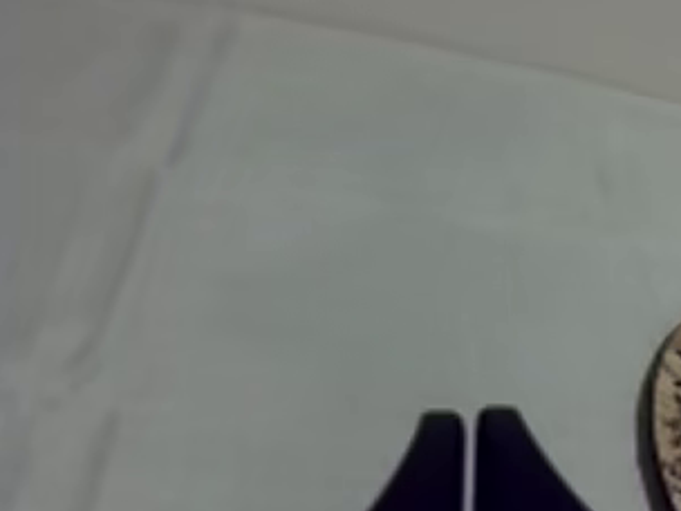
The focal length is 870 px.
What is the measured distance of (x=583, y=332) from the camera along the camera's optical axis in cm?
43.5

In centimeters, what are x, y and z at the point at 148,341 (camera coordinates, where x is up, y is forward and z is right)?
(-3.8, 37.8, -8.5)

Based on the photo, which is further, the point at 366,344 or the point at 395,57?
the point at 395,57

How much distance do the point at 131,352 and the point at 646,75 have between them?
50.0 cm

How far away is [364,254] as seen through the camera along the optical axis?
1.491 ft

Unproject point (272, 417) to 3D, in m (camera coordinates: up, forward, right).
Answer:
(-0.067, 0.357, -0.029)

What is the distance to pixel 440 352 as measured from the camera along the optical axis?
405 mm

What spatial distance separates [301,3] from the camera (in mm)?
665

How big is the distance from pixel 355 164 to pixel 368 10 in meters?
0.200

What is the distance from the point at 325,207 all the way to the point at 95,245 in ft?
0.432

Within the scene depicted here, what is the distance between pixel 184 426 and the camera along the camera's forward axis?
345 mm

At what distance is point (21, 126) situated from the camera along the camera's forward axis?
49.0cm

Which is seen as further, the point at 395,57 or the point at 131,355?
the point at 395,57

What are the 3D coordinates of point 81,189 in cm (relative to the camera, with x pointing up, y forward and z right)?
(3.5, 45.4, -14.1)

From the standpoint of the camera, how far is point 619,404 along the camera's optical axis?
15.59 inches

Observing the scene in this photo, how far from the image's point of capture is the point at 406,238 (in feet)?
1.546

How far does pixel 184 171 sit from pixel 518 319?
0.201 meters

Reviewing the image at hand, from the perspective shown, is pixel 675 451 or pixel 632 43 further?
pixel 632 43

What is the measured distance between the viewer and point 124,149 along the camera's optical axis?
0.489m

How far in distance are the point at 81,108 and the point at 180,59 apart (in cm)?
9.6

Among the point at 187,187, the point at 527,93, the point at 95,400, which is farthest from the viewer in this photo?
the point at 527,93

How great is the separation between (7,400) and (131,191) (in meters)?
0.159

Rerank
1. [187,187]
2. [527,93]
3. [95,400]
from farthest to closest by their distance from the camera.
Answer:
1. [527,93]
2. [187,187]
3. [95,400]
